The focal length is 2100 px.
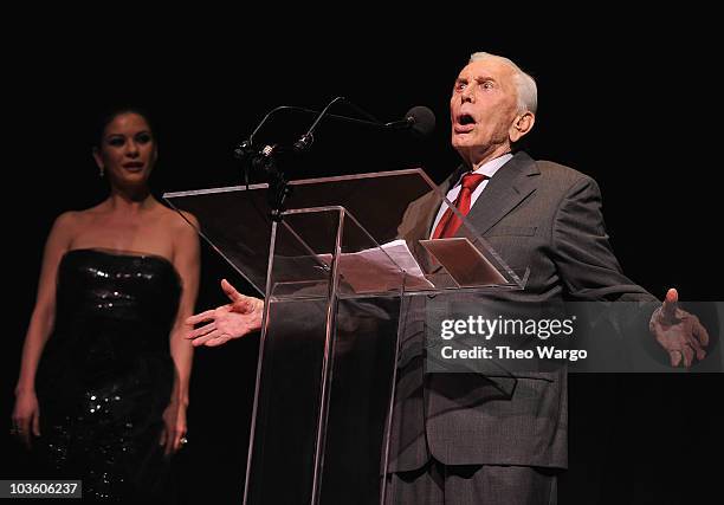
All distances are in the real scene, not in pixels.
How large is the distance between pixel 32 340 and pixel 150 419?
0.57 m

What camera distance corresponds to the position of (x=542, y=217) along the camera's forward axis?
4855 mm

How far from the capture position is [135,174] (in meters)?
8.41

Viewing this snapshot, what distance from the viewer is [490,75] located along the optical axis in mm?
5570

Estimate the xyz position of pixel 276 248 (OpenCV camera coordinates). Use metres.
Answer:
(-0.17, -0.01, 4.07)

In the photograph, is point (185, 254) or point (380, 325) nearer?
point (380, 325)

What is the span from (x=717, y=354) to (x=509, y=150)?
0.83 meters

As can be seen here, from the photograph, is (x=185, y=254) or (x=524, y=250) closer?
(x=524, y=250)

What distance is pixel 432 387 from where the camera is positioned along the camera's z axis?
4598mm

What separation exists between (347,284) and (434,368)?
418 millimetres

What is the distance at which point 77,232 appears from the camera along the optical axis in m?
8.25

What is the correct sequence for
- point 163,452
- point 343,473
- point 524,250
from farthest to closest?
point 163,452
point 524,250
point 343,473

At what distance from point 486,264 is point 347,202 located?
1.00 ft

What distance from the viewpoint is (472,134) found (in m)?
5.45

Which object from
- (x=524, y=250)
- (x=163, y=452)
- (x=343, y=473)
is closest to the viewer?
(x=343, y=473)

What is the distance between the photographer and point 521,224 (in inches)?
191

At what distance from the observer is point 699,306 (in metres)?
5.33

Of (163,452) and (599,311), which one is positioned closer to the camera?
(599,311)

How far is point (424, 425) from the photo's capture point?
4.62 meters

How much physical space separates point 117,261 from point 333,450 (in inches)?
169

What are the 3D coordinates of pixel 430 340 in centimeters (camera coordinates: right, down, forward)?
(15, 19, 451)

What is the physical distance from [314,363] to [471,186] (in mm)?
1422

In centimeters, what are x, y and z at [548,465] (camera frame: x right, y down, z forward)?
(40, 46, 450)
